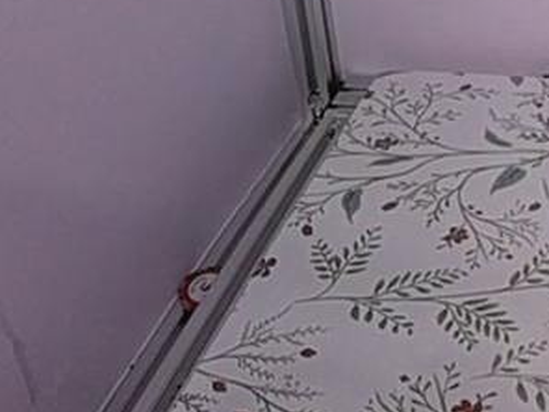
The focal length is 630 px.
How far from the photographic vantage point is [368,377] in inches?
10.78

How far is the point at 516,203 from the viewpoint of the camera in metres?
0.34

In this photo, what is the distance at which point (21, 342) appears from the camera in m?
0.29

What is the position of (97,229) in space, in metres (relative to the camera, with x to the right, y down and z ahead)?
(-0.097, 0.013, 0.338)

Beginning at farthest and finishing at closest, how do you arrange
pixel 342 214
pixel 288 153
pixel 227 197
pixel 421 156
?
pixel 288 153 > pixel 227 197 > pixel 421 156 > pixel 342 214

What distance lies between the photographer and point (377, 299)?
0.31 m

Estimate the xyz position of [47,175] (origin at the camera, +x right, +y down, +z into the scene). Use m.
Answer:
(-0.112, -0.014, 0.300)

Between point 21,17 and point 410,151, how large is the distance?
0.836 feet

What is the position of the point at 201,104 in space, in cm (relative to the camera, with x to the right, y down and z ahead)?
(-4.9, -6.6, 41.5)

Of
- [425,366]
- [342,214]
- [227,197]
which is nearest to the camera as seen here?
[425,366]

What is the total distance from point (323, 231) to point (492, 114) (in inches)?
6.35

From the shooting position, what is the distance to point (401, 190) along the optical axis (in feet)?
1.24

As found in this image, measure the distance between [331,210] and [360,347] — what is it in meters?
0.11

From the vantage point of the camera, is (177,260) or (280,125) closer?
(177,260)

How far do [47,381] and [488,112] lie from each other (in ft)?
1.10

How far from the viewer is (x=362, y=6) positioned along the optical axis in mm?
505

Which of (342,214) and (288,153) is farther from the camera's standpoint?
(288,153)

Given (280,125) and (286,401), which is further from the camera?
(280,125)

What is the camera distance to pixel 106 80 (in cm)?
32.9

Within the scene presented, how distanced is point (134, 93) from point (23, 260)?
0.382 ft

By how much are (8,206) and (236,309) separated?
126mm

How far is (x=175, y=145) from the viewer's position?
1.290 feet

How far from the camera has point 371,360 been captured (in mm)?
281
